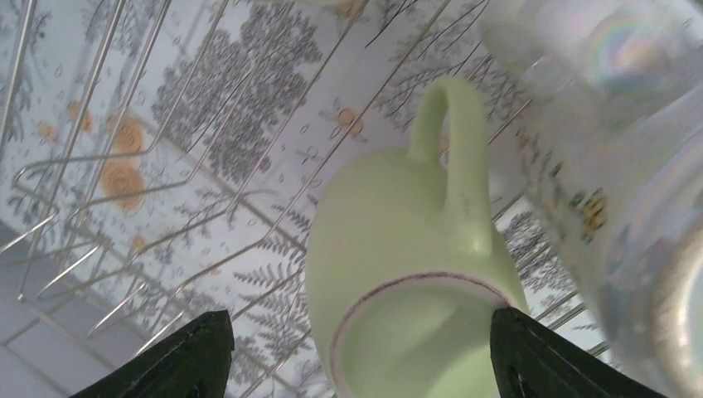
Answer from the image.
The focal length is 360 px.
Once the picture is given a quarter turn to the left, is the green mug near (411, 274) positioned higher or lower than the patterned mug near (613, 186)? lower
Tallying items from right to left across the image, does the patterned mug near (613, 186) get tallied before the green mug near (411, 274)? yes
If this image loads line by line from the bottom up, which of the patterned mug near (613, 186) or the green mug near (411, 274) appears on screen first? the green mug
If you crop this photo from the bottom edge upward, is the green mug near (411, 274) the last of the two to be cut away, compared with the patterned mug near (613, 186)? no
